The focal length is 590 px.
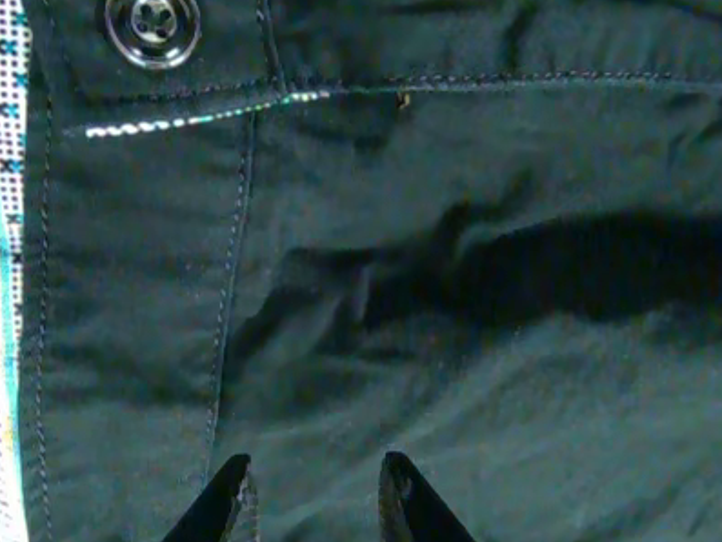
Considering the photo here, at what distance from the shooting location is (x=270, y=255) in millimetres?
137

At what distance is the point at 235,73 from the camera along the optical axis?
11.4 centimetres

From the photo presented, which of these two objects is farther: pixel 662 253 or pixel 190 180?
pixel 662 253

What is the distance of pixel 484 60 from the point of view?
139 millimetres

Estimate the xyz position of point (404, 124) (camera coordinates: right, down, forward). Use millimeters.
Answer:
(10, -34, 138)

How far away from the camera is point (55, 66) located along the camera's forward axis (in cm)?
10.2

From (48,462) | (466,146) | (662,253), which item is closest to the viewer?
(48,462)

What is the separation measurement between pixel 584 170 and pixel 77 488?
0.480 ft

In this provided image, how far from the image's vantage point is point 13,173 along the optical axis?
0.348ft

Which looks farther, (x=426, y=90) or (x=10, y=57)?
(x=426, y=90)

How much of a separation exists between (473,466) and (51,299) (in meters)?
0.118

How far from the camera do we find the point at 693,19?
0.153 m

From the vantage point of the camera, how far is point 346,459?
15.5 centimetres

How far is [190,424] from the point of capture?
133 mm

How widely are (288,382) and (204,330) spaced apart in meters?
0.025

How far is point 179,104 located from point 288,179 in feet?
0.099

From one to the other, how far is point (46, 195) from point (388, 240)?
0.077 meters

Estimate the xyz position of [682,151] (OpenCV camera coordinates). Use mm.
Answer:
(87, -32, 166)

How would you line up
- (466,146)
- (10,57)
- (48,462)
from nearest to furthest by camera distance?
(10,57) < (48,462) < (466,146)

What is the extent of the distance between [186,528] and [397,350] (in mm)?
88

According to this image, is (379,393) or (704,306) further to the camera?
(704,306)

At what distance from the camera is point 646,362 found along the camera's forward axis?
0.573ft

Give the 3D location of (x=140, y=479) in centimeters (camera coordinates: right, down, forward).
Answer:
(-5.1, 4.8, 13.2)
